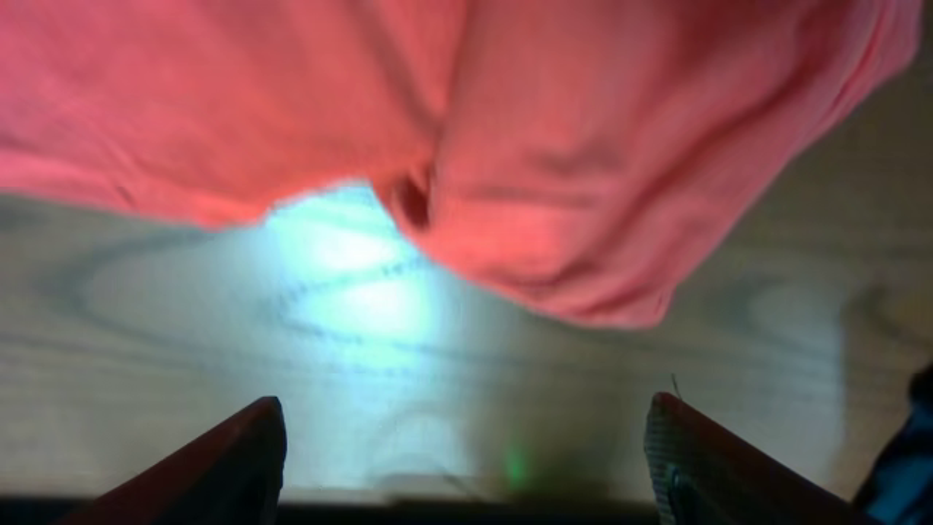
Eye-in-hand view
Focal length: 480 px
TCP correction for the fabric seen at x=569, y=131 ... Right by 4 centimeters; up by 4 centimeters
